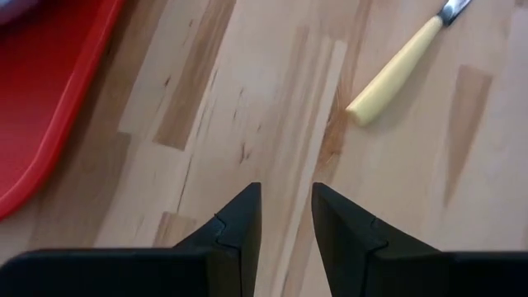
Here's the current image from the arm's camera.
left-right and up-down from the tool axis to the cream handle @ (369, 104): 6.1 centimetres right / 2.3 centimetres up
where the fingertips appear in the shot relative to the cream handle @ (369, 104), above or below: below
